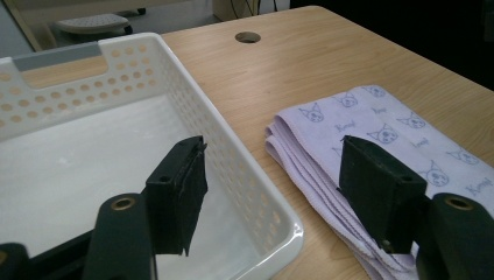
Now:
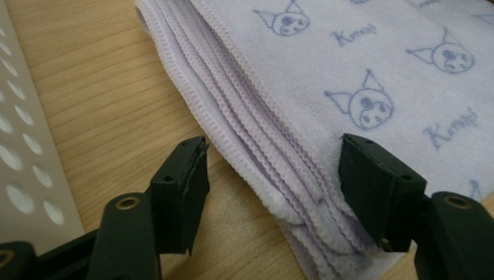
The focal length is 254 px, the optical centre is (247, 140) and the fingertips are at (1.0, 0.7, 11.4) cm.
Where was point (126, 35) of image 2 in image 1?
[256, 153]
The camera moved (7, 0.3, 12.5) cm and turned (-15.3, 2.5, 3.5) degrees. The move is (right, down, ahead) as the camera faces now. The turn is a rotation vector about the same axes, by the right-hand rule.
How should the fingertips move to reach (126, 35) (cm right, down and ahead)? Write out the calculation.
Match in image 1: (256, 153)
Lens distortion: small
With the camera's turn undone = (256, 153) rotated by (15.3, -2.5, -3.5) degrees = (244, 84)
Disparity in x = 244 - 126 = 118 px
Pixels from centre = 244 - 247 = -3 px
Depth = (focal length × move right - pixels from centre × move ahead) / disparity = (254 × 7 - (-3) × 12.5) / 118 = (1778 - (-37.5)) / 118 = 1815.5 / 118 = 15.4 cm
Right of the camera = (x - centre x) × depth / focal length = (126 - 247) × 15.4 / 254 = -7.3 cm
Down from the camera = (y - centre y) × depth / focal length = (35 - 140) × 15.4 / 254 = -6.4 cm
Offset = (right, down, depth) - fingertips = (-7.3, -6.4, 15.4) - (1.0, 0.7, 11.4) = (-8.3, -7.1, 4.0) cm
Between the fingers? no
